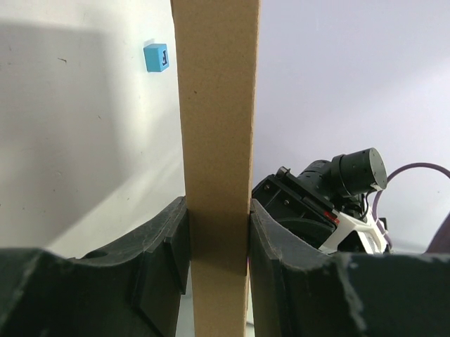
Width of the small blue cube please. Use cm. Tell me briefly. About 2.8 cm, judging by the image.
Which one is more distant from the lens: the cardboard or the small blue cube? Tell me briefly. Farther: the small blue cube
